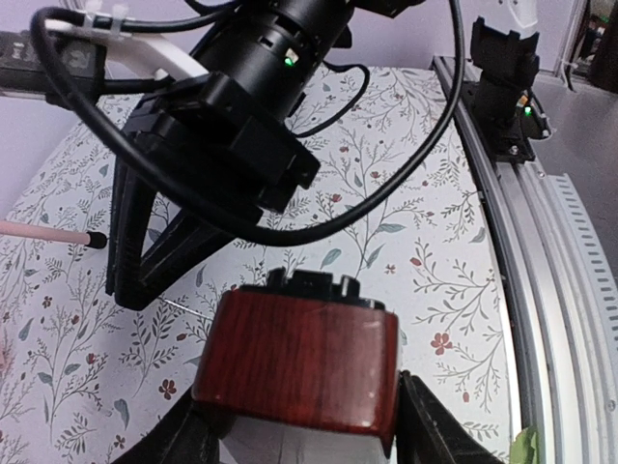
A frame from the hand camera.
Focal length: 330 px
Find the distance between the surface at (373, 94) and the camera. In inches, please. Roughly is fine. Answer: 19
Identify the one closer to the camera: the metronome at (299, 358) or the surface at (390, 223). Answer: metronome at (299, 358)
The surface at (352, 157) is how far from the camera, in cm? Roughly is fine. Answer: 38
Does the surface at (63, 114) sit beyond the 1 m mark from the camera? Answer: Nope
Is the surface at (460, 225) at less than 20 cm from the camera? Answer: Nope
